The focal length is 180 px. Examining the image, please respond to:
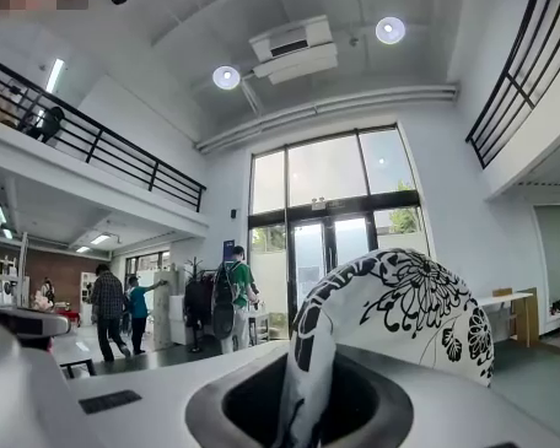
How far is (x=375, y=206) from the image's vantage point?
3151 mm

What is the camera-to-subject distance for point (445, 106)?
2825 millimetres

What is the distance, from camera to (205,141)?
451.0 centimetres

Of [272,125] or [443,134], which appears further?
[272,125]

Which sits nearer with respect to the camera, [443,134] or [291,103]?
[443,134]

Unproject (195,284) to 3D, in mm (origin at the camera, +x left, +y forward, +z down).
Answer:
(1520, 3112, 1030)

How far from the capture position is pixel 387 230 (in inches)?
117.41

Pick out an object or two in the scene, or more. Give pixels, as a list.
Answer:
- fabric (410, 301)

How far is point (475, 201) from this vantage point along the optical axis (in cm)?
216.4

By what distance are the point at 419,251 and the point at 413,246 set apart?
5.47 inches

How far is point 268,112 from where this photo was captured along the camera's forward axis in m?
4.436

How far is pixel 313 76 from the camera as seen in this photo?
12.867 feet

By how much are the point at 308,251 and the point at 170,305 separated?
10.433 feet

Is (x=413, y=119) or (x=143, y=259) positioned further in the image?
(x=143, y=259)

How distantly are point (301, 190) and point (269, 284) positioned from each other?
2056 mm

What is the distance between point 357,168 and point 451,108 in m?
2.615

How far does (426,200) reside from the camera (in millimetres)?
2561

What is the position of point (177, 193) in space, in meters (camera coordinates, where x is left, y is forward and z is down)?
(2.289, 4.003, -0.719)
